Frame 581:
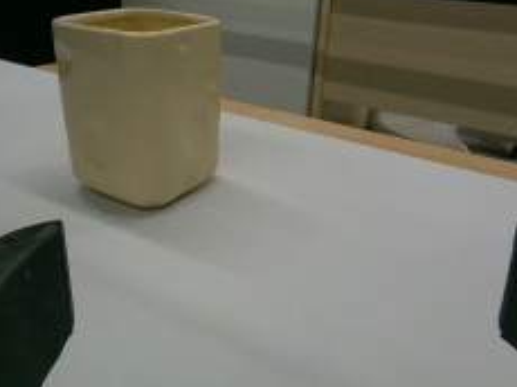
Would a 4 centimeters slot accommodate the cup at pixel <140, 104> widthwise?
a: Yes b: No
b: No
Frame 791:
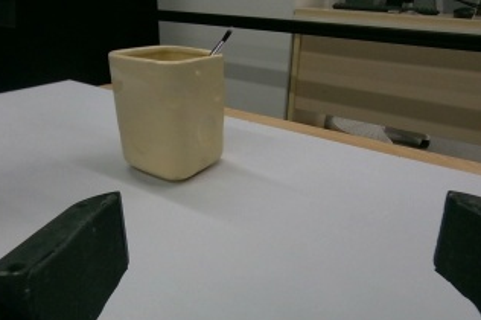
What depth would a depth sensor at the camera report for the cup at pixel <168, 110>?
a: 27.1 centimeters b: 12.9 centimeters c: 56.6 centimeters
a: 27.1 centimeters
